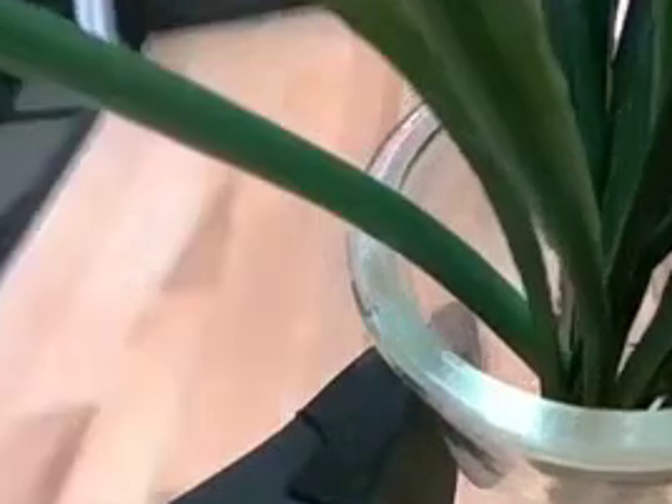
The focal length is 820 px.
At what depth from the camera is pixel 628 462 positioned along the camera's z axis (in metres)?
0.07

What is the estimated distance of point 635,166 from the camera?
0.07 metres

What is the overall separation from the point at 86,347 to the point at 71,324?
0.079 ft

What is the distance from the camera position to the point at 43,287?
0.50m

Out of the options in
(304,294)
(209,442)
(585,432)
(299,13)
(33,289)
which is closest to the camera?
(585,432)

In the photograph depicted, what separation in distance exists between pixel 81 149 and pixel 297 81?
15.6 centimetres

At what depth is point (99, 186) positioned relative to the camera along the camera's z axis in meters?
0.57

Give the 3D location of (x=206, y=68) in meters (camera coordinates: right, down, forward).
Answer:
(-0.098, -0.147, 0.681)

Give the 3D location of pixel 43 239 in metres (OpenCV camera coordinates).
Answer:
(-0.169, -0.009, 0.541)

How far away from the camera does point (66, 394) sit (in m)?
0.42

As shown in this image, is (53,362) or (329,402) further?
(53,362)

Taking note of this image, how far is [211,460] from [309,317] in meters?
0.08

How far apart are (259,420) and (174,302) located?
107mm

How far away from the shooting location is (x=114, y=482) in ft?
1.22

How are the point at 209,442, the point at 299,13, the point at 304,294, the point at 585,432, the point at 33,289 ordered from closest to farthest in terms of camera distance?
the point at 585,432
the point at 209,442
the point at 304,294
the point at 33,289
the point at 299,13

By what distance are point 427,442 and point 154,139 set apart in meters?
0.56

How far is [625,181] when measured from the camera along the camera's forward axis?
0.235 feet

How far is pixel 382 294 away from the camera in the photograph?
0.08m

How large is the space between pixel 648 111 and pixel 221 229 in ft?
1.44

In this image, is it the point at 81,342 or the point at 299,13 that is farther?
the point at 299,13

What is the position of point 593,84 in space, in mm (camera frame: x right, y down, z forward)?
(23, -15, 70)

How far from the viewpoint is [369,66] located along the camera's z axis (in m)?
0.62
